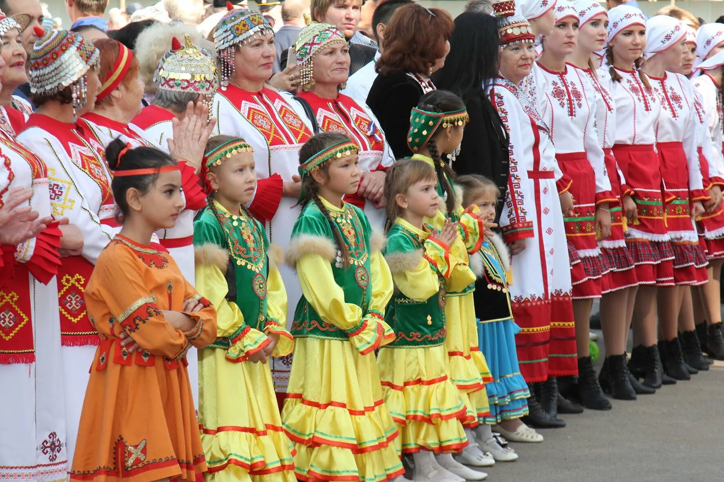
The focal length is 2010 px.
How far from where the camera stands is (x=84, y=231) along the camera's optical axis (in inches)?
294

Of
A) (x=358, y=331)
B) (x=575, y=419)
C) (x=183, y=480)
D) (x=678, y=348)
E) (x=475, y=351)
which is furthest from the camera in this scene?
(x=678, y=348)

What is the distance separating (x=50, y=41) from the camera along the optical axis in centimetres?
782

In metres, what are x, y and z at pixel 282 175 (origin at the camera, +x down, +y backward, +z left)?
(-0.33, -10.05, 0.40)

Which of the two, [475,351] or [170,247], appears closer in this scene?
[170,247]

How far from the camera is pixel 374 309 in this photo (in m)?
9.55

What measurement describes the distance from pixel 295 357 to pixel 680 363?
7109 mm

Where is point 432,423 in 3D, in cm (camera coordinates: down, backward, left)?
(92, -1012, -35)

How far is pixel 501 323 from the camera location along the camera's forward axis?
11.7 meters

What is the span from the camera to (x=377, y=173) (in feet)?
35.4

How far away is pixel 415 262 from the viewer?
10.0 metres

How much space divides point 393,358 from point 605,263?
14.8ft

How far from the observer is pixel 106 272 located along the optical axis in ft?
23.0

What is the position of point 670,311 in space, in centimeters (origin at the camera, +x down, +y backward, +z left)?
(57, -1625, -249)

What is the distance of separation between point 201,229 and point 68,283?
4.07ft

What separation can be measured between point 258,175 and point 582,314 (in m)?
4.79

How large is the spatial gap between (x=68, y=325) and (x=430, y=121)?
12.2 feet

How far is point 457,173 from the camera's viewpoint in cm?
1212

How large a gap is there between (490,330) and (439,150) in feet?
4.01

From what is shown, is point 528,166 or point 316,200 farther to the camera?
point 528,166

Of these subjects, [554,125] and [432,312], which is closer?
[432,312]

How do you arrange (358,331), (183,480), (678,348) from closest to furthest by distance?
(183,480), (358,331), (678,348)

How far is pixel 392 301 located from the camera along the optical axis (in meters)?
10.5
